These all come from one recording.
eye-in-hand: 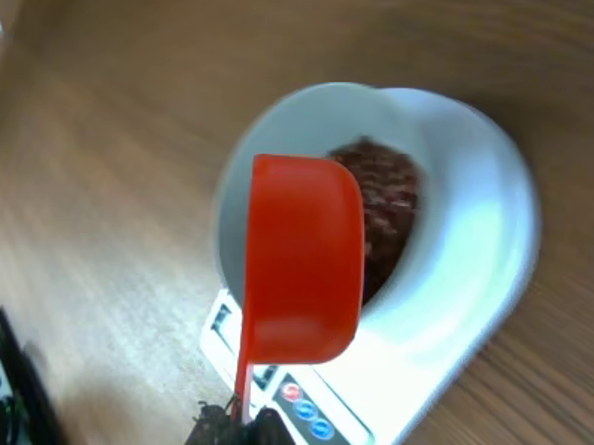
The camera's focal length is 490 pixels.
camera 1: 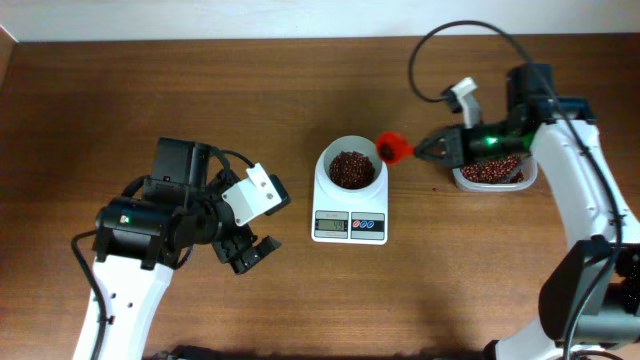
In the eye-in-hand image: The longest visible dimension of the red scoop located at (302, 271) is 1.9 in.
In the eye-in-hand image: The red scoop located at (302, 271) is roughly 1.0 in across.
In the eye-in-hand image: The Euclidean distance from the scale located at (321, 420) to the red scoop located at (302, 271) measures 7.9 in.
